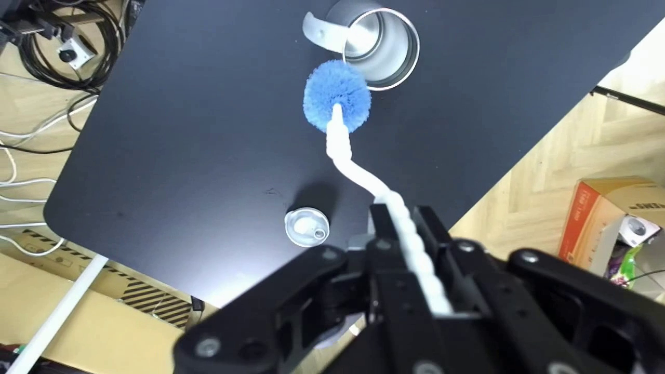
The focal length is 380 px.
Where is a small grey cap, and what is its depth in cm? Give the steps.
Pixel: (307, 226)
Edges: (285, 230), (328, 223)
Size in pixels = √((328 - 285)² + (230 - 223)²) = 44 px
Physical size ≈ 8.8 cm
Distance from the camera = focal length × physical size / size in pixels = 380 × 8.8 / 44 = 76.0 cm
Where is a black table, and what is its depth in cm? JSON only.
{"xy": [197, 140], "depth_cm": 68.2}
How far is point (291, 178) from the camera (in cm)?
73.3
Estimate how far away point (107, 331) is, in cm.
140.6
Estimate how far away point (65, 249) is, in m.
1.580
